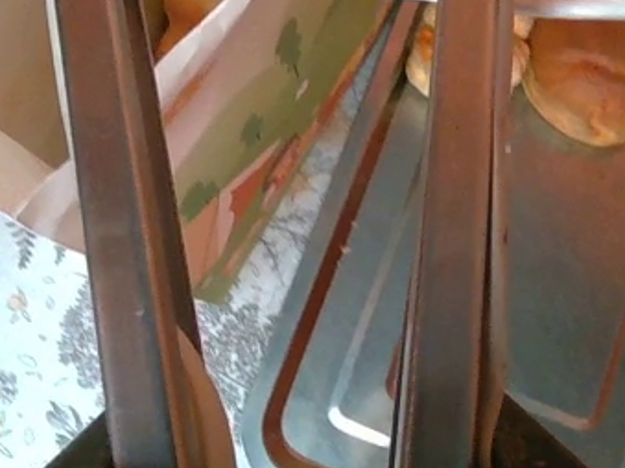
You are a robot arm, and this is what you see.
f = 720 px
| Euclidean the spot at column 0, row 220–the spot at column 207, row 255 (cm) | 17.3 |
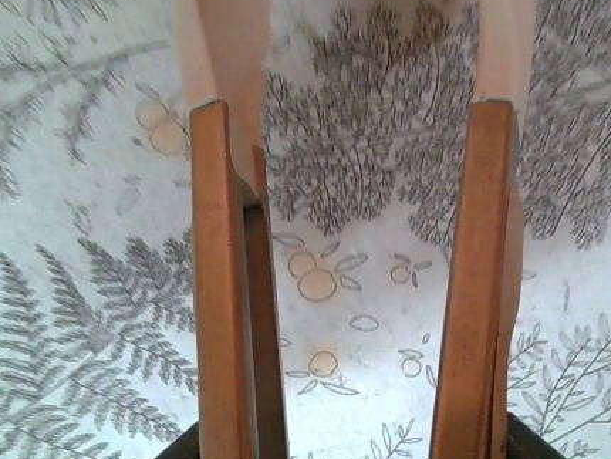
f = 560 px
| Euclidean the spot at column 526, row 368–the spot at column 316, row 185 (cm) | 8.3 |
